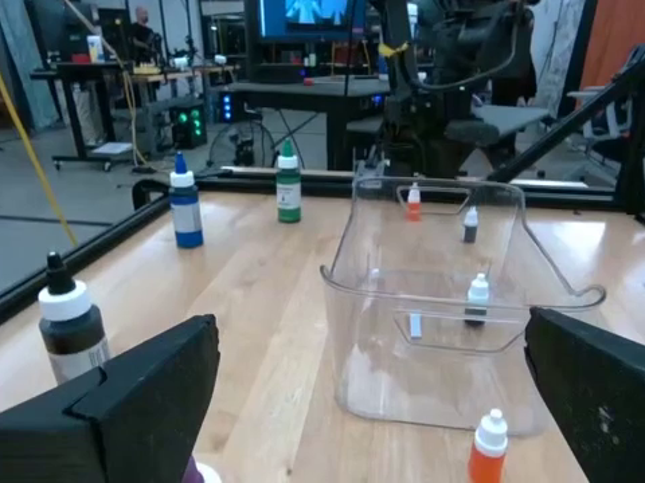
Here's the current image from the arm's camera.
Operator: When you look at this picture and think about how far things are from the camera, which would you say is nearer, the container at (x=434, y=309) or the surface at (x=273, y=395)?
Robot: the container at (x=434, y=309)
Operator: how much behind the surface at (x=4, y=376) is the surface at (x=505, y=278)
Report lengths in centimeters.
Robot: 10.3 centimetres
Operator: Of the two, the surface at (x=516, y=19) and the surface at (x=168, y=67), which one is farther back?
Robot: the surface at (x=168, y=67)
